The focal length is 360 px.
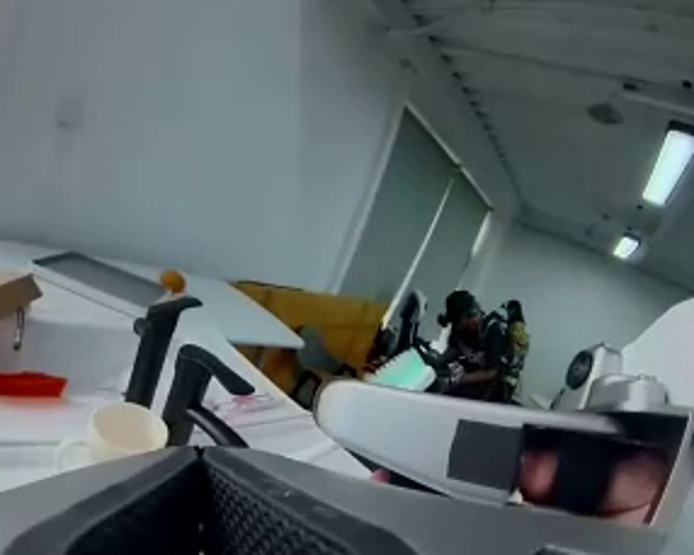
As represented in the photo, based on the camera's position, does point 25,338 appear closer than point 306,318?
Yes

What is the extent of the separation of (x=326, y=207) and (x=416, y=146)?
4.292ft

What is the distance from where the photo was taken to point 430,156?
342.7 centimetres

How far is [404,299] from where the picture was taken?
3947mm

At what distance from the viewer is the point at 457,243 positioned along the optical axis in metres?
4.667

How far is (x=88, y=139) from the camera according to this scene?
1.049 meters

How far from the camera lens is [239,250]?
71.28 inches

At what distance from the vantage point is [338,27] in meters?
1.888

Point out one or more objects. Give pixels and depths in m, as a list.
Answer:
- cup (127, 430): 0.332 m

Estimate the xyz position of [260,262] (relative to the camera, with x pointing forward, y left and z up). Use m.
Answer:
(1.974, 0.458, 0.080)

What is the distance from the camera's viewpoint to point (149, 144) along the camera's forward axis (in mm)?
1250

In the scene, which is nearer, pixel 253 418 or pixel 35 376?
pixel 35 376

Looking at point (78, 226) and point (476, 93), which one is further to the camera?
point (476, 93)

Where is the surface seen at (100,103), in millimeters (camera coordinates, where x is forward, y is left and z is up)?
(1041, 841, 660)

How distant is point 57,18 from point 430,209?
3.456m

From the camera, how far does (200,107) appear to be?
1380 millimetres

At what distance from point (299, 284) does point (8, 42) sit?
195.4cm

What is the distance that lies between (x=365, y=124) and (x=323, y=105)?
0.434 m
